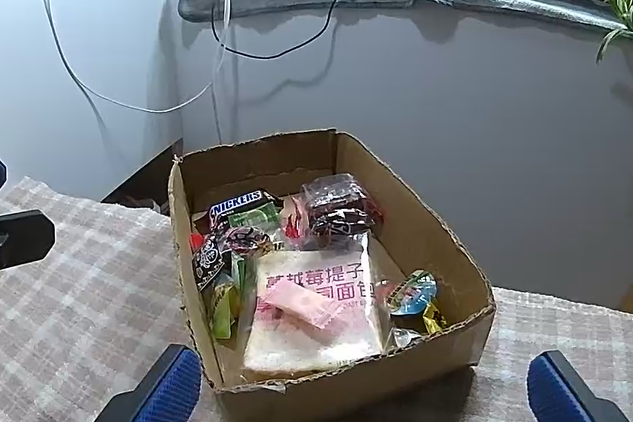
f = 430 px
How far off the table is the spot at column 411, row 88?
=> 0.022 m
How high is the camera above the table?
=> 0.232 m
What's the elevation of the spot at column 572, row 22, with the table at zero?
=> 0.174 m
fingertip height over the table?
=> 0.125 m
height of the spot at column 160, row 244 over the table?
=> 0.000 m
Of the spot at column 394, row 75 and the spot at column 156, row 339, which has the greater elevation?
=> the spot at column 394, row 75
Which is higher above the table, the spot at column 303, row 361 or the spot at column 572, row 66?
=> the spot at column 572, row 66
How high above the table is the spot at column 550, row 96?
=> 0.050 m
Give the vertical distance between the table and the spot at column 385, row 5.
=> 0.152 m
